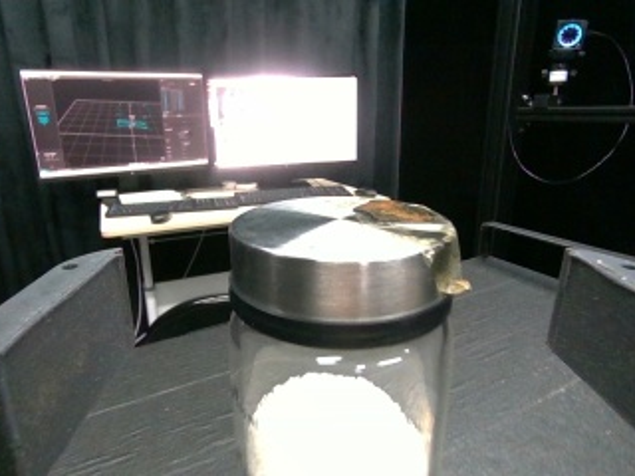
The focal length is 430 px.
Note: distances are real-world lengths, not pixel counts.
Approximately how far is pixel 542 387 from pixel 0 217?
2128mm

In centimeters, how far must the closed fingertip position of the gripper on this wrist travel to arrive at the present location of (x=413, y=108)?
124.7

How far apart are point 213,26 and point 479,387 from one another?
220.1cm

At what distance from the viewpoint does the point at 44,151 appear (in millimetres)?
1615

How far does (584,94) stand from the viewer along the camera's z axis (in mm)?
1164

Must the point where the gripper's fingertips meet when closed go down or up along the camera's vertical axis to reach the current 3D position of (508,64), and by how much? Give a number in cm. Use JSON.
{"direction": "up", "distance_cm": 47.8}

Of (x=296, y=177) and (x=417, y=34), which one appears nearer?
(x=417, y=34)

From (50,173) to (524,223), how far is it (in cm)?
171.0

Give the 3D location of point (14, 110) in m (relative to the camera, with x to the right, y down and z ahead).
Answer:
(-1.270, -0.537, 1.734)

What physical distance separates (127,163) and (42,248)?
56.3 cm

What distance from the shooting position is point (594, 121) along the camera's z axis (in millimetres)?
1033

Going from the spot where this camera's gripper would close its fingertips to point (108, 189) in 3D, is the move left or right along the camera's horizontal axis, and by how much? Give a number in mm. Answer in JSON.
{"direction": "left", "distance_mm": 953}

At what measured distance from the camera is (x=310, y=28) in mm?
2177

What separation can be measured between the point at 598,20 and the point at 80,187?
1.97 metres

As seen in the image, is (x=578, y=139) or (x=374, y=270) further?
(x=578, y=139)

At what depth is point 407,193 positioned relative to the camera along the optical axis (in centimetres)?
134.3

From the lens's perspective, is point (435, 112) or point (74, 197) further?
point (74, 197)

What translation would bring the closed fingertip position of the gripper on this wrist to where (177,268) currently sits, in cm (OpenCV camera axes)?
(-56.9, 11.7, 159.8)

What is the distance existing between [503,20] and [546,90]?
0.732 ft

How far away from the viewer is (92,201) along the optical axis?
1.93 meters

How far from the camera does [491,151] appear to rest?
1290 mm

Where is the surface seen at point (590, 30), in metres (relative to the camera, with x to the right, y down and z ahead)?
(0.696, -0.530, 1.130)

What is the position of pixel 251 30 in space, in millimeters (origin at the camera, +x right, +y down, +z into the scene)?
(-328, -1018, 2097)

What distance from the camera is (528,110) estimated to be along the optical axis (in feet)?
3.96

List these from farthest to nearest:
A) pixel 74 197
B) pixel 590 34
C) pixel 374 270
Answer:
pixel 74 197 > pixel 590 34 > pixel 374 270

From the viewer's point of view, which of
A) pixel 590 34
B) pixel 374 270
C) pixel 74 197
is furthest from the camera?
pixel 74 197

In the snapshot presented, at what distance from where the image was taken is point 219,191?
1986mm
